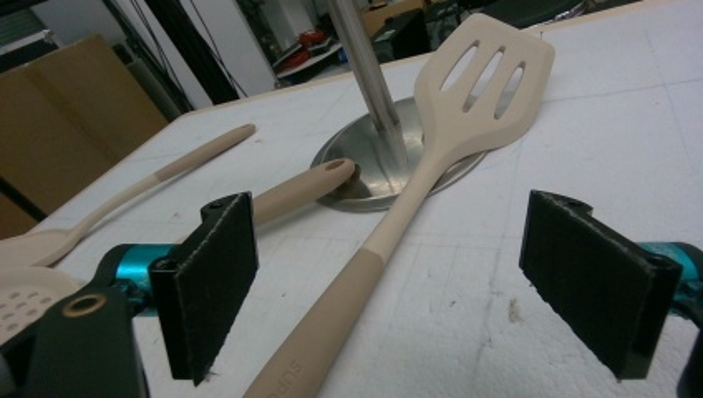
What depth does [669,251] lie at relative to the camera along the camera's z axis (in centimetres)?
6.9

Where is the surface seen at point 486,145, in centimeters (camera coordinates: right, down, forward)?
(8.4, -3.3, 22.5)

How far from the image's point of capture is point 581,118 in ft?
0.712

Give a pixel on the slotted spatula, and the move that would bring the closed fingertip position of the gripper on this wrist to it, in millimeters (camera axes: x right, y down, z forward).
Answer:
(465,106), offset (65, -66, 121)

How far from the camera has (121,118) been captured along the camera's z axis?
1.796 meters

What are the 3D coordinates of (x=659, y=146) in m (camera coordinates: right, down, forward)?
(0.153, -0.026, 0.178)

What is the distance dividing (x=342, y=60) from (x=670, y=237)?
290.7cm

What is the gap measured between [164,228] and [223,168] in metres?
0.088

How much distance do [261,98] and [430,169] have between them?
396 millimetres

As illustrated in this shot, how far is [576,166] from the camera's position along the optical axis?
0.622 ft

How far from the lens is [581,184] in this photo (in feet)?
0.587

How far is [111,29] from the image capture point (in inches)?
74.80

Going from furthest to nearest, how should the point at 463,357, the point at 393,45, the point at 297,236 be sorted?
1. the point at 393,45
2. the point at 297,236
3. the point at 463,357

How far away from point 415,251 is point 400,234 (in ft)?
0.038

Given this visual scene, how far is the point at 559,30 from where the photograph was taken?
12.53 inches

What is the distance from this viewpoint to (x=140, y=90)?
6.188 feet

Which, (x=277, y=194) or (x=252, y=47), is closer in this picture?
(x=277, y=194)

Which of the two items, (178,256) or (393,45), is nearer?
(178,256)
